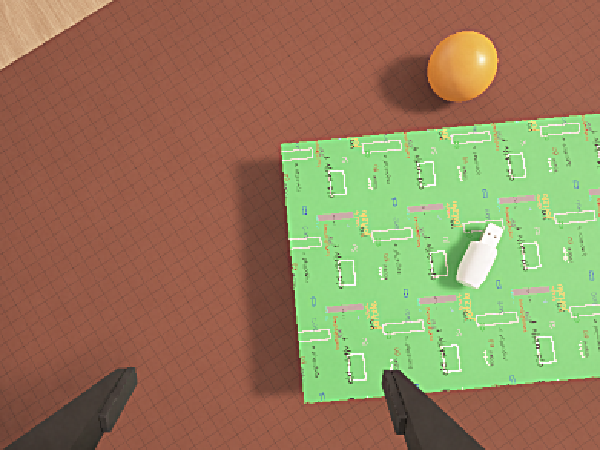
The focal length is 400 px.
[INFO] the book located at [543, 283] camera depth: 0.218 m
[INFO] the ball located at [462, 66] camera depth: 0.228 m
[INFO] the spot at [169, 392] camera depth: 0.242 m
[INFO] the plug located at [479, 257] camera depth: 0.207 m
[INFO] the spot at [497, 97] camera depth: 0.264 m
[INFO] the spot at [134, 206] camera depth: 0.258 m
